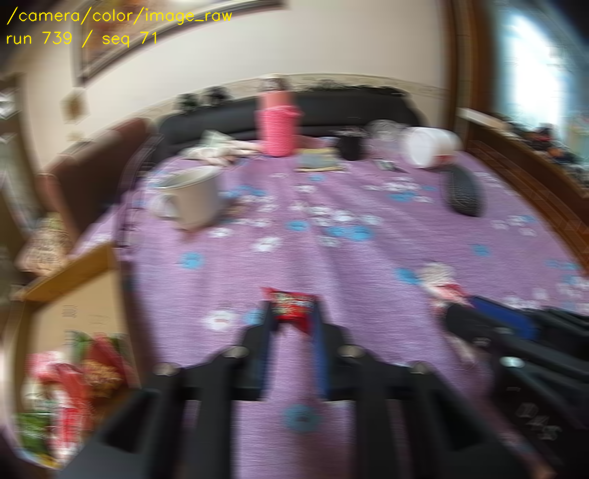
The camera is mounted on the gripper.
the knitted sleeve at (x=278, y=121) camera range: 41.2 centimetres.
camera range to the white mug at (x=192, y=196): 24.3 centimetres.
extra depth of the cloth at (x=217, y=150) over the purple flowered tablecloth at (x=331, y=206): 14.7 centimetres.
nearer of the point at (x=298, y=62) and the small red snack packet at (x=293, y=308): The small red snack packet at (x=293, y=308).
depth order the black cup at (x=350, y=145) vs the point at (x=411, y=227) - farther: The black cup at (x=350, y=145).
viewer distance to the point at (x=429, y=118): 131.9 centimetres.
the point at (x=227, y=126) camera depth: 121.7 centimetres.
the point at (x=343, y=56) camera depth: 110.7 centimetres.
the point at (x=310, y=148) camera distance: 46.2 centimetres.
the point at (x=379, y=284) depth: 19.1 centimetres.
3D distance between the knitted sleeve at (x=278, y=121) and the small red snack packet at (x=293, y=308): 41.6 centimetres.
